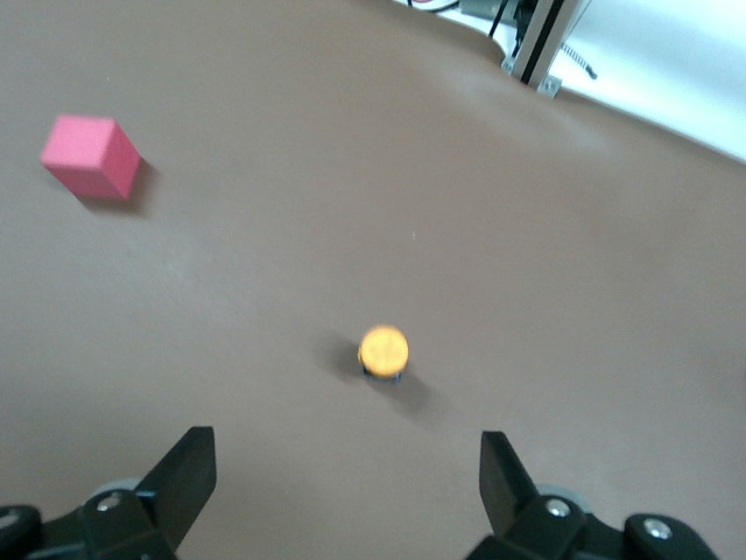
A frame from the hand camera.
Q: How much lateral travel brings the tool tip in line with the pink cube? Measure in millimetres. Reply in plain English.
A: Measured sideways from the fingers, the position of the pink cube is 275 mm to the left.
Q: How far must I push the gripper forward so the fingertips line up with the pink cube? Measure in millimetres. Reply in plain English.
A: To be level with the pink cube, the gripper must still advance 295 mm.
